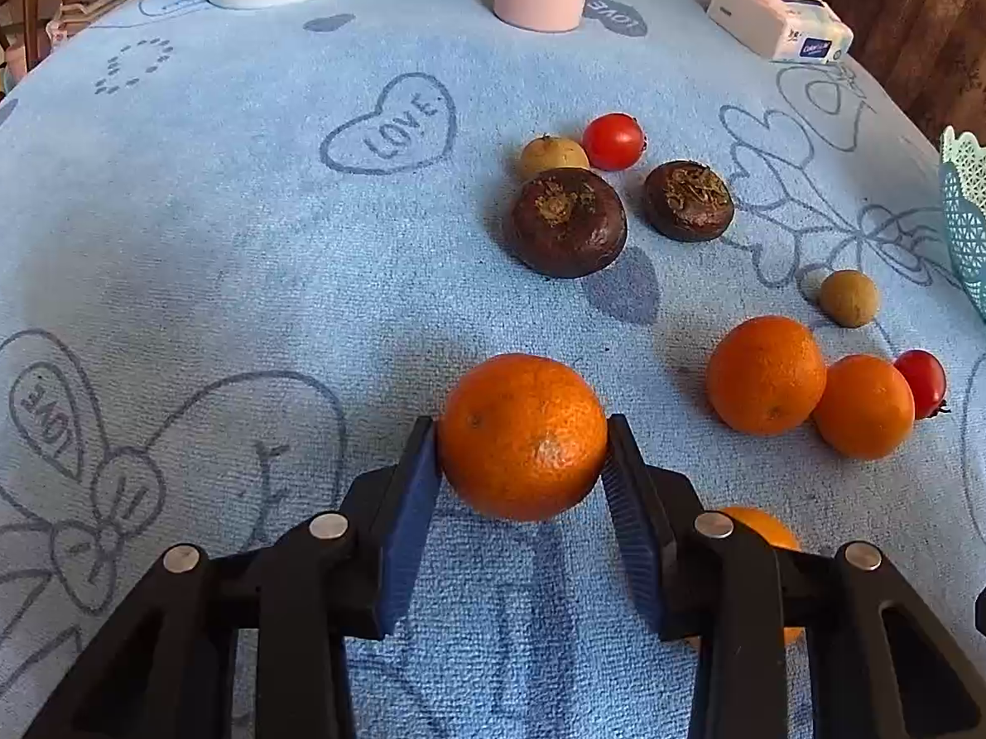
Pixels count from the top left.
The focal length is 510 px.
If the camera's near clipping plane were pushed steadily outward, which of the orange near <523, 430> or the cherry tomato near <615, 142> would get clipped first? The orange.
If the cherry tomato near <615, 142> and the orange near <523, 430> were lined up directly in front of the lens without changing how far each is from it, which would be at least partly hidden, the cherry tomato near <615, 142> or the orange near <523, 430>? The cherry tomato.
